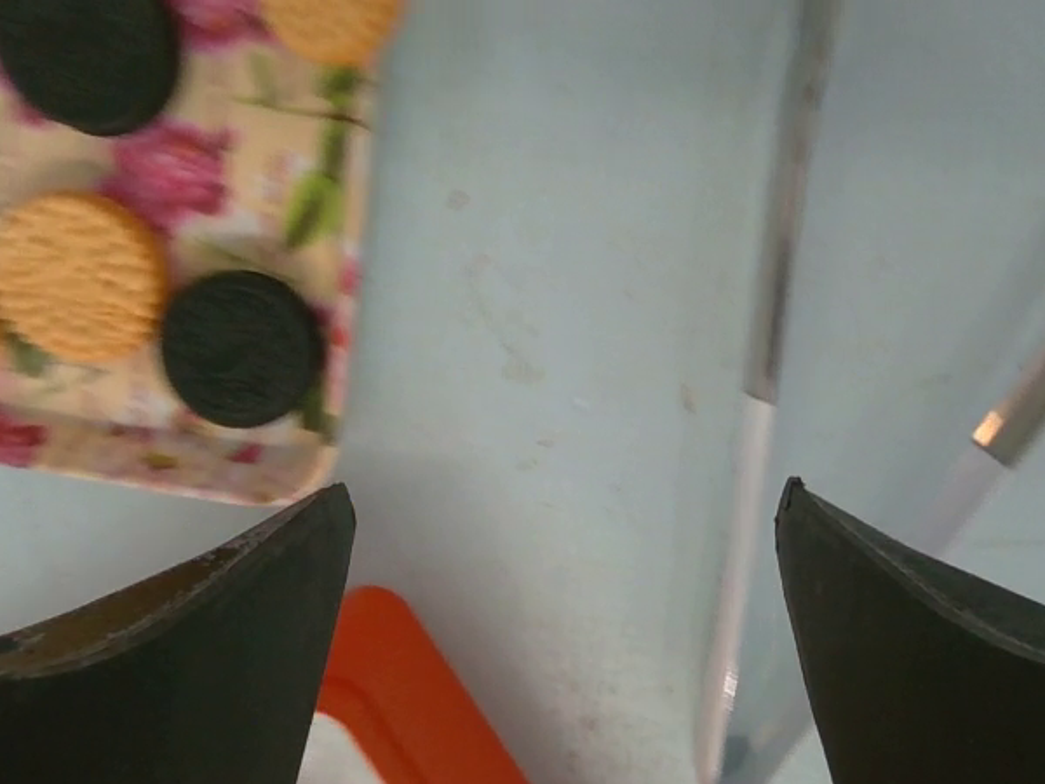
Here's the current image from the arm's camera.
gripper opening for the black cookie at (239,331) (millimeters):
46
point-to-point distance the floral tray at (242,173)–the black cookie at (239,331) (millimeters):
44
